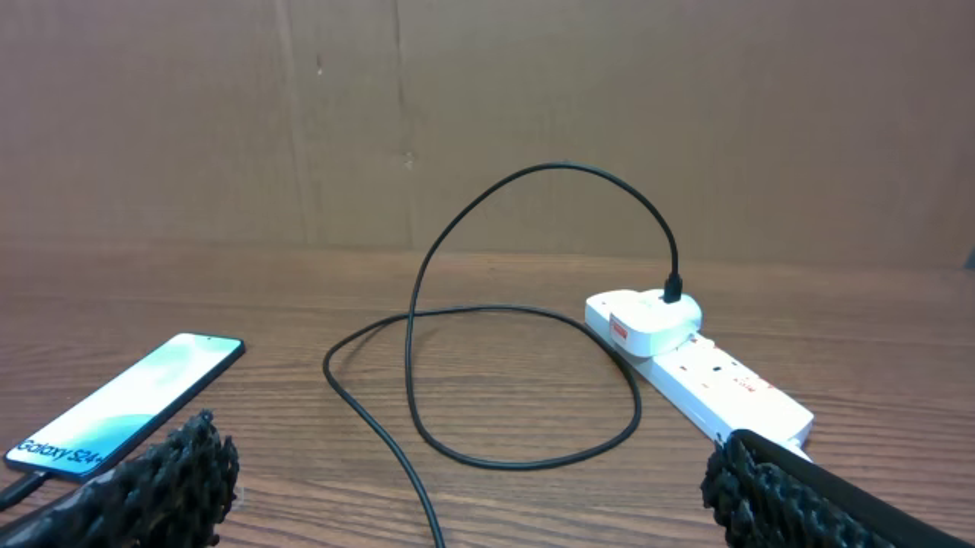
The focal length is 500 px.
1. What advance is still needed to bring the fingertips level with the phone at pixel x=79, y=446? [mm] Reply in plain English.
The forward distance from the fingertips along the approach axis to the phone at pixel x=79, y=446 is 181mm.
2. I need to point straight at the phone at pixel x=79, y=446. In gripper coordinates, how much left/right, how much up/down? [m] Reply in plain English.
To line the gripper up with the phone at pixel x=79, y=446 in its own frame, it should move 0.277m left and 0.177m down.
